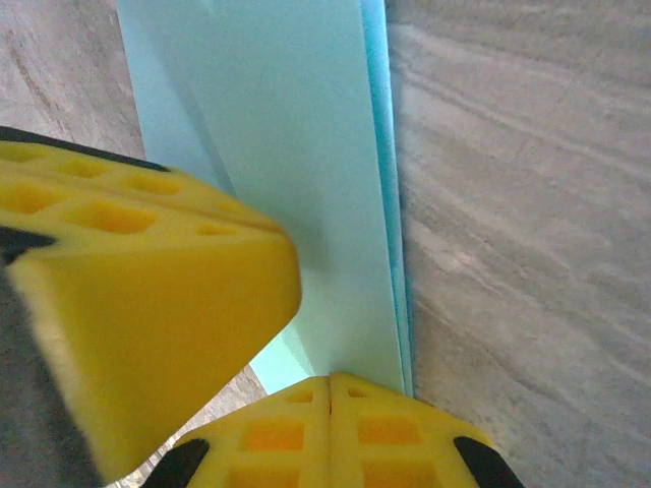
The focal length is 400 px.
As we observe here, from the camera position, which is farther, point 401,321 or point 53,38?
point 53,38

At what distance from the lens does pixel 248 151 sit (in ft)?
0.30

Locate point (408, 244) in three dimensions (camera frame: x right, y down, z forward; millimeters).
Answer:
(14, 0, 68)

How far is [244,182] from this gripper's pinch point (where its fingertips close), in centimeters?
5.5

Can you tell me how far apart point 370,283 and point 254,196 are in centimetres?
3.7

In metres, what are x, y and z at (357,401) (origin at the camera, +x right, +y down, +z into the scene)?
(0.006, 0.030, 0.077)

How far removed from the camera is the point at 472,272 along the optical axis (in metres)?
0.06

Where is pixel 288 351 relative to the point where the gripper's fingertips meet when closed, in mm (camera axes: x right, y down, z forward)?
(-11, -7, 11)

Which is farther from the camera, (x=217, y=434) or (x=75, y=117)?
(x=75, y=117)

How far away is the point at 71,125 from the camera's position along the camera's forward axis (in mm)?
180

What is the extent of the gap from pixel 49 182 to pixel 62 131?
0.16 m

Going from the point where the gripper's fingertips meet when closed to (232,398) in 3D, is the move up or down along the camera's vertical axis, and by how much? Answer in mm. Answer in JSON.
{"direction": "down", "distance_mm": 19}

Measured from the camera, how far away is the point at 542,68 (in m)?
0.05

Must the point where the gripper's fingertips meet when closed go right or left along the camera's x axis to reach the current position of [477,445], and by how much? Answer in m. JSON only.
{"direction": "right", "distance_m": 0.022}

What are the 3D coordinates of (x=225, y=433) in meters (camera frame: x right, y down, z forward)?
(-0.017, 0.032, 0.066)

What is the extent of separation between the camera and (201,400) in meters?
0.06

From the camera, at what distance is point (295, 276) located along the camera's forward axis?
0.231 feet

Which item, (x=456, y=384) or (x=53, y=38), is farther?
(x=53, y=38)

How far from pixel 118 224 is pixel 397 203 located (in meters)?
0.04

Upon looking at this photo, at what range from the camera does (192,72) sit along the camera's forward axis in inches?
3.89

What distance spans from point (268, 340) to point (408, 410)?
0.095ft

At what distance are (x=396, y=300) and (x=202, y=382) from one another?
3.6cm

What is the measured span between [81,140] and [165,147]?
8.4 cm

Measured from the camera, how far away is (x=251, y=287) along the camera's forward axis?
63 millimetres

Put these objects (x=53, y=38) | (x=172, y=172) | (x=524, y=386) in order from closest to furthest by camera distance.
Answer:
1. (x=524, y=386)
2. (x=172, y=172)
3. (x=53, y=38)

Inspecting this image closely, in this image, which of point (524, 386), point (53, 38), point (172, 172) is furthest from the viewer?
point (53, 38)

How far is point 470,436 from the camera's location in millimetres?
63
